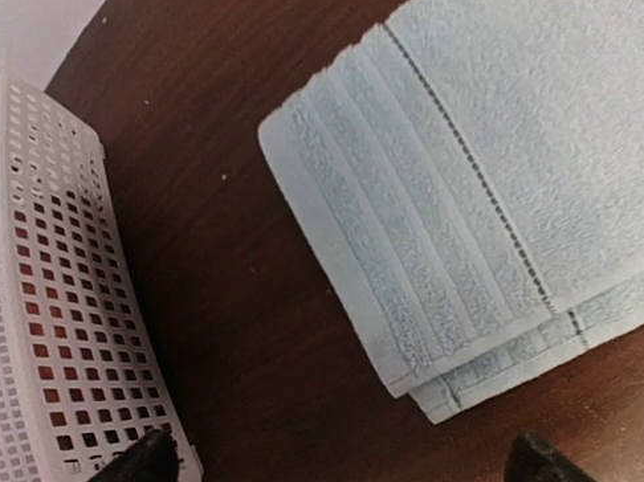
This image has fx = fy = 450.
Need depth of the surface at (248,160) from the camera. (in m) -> It's roughly 0.229 m from the lens.
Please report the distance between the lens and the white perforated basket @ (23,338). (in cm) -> Close to 15.8 cm.
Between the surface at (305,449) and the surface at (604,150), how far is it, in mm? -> Approximately 179 mm.
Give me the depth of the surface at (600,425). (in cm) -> Looks like 12.8 cm.
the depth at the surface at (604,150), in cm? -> Close to 13.5 cm.
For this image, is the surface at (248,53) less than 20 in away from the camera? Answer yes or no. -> Yes
